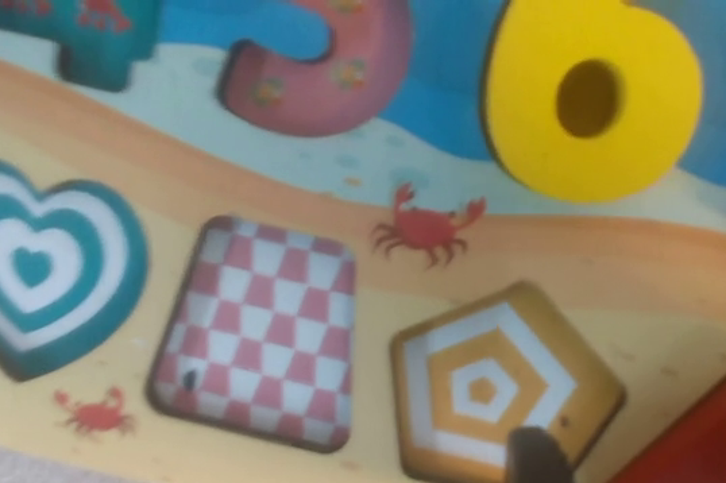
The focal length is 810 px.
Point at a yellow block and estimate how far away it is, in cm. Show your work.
Position in the image: (593, 101)
Edge pixels: (485, 101), (701, 101)
Size in the image = 701 - 485 = 216 px
Physical size ~ 3.1 cm
Depth = focal length * physical size / size in the image = 810 * 3.1 / 216 = 11.6 cm
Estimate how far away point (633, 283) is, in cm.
12.6
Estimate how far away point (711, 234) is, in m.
0.123
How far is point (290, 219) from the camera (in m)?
0.131
